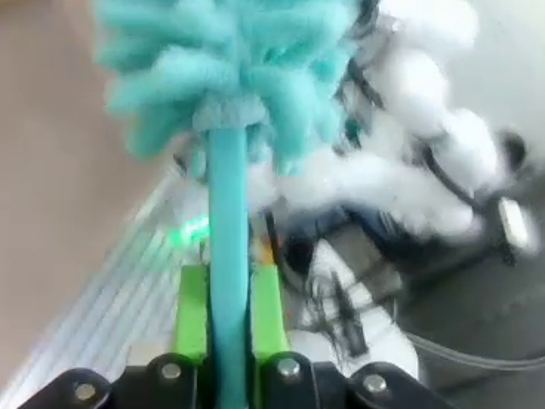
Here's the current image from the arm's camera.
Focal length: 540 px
which one closer to camera, point (x=212, y=60) or point (x=338, y=308)?
Point (x=212, y=60) is nearer.
Which is farther out, point (x=74, y=97) or point (x=159, y=132)?
Point (x=74, y=97) is further.
Is point (x=208, y=140) set back farther from the camera than point (x=2, y=388)?
nope
How much distance lies between point (x=447, y=325) and point (x=208, y=140), point to point, in inches?
roughly 136.8 inches
For the log: distance between point (x=2, y=388) and point (x=212, y=60), in inches?
My estimate is 24.6 inches.
